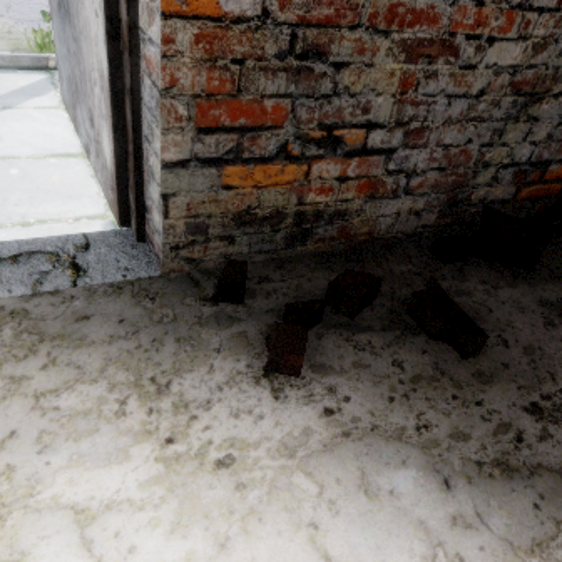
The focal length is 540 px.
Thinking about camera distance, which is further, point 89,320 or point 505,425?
point 89,320

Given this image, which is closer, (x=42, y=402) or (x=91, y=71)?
(x=42, y=402)

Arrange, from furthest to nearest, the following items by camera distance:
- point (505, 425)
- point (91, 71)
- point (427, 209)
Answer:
point (427, 209)
point (91, 71)
point (505, 425)

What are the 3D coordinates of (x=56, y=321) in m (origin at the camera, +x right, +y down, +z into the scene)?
(-0.67, 0.14, 1.63)

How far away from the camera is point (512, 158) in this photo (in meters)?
2.30

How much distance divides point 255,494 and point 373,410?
0.45 metres

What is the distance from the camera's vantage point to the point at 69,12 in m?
2.18

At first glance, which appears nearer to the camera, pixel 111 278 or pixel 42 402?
pixel 42 402

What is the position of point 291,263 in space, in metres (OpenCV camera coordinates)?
(0.05, -0.05, 2.05)

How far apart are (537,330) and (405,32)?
1.12m

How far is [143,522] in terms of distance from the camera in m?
1.16

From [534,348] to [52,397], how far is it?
1579 millimetres

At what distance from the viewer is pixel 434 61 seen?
1.84 meters

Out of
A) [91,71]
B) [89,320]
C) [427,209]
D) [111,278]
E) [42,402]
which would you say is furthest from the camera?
[427,209]

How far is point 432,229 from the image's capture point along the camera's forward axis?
2363 millimetres

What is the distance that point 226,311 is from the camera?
1.78 metres

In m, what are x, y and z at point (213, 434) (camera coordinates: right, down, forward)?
(-0.18, 0.41, 1.38)

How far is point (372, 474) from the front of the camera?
1349 mm

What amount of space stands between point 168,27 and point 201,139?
0.31 meters

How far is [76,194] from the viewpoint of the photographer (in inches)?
175

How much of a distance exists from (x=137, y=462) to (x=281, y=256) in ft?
3.33

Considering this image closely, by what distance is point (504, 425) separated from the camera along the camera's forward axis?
5.09ft

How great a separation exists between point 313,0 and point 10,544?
1531 millimetres
